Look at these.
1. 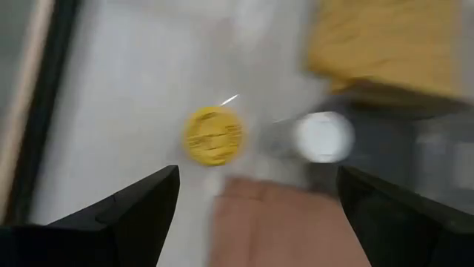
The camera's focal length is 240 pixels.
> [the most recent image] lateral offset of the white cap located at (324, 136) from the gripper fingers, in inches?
Right 2.5 inches.
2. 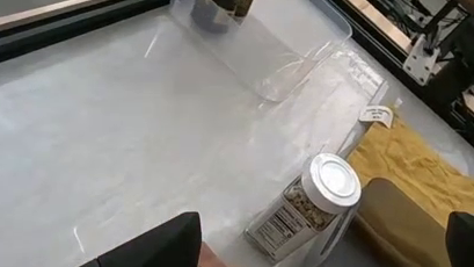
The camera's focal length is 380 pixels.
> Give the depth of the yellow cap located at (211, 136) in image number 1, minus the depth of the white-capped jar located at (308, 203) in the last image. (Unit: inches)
-3.2 inches.
